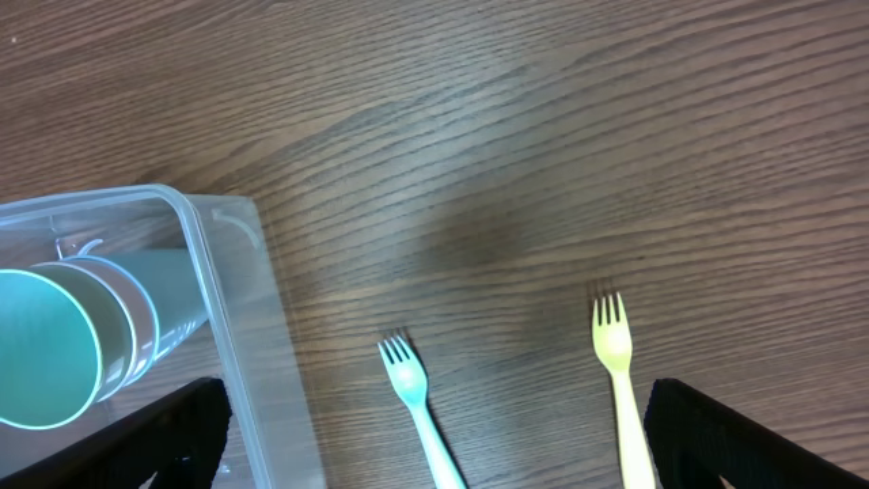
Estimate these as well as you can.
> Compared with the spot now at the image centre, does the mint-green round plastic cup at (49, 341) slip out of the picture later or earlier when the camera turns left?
later
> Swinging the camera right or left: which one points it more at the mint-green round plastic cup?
left
